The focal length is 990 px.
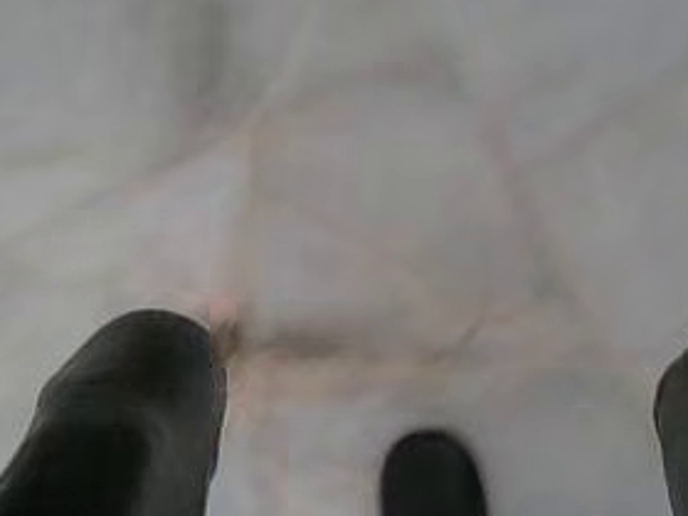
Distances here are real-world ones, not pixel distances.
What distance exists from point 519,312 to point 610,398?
83 mm

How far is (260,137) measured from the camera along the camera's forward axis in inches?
26.90

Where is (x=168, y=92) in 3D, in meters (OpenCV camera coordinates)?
(-0.115, -0.109, 0.687)

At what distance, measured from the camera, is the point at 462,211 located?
675 mm

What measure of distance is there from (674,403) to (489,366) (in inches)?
22.38

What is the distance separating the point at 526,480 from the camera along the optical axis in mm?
649

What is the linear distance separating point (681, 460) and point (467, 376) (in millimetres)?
570

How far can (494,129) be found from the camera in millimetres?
682

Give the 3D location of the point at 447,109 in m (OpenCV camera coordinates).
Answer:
(0.072, -0.098, 0.684)

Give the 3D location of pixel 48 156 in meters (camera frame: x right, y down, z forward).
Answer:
(-0.196, -0.066, 0.682)

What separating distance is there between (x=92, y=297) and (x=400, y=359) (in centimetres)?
20.9

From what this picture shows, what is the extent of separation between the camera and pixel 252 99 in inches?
27.03

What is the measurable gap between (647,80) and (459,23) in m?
0.132

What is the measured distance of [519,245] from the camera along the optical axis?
67.1 cm

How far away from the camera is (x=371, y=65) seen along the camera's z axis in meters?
0.689

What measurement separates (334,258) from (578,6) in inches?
9.41

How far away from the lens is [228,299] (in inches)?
26.33

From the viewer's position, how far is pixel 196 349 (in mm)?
104
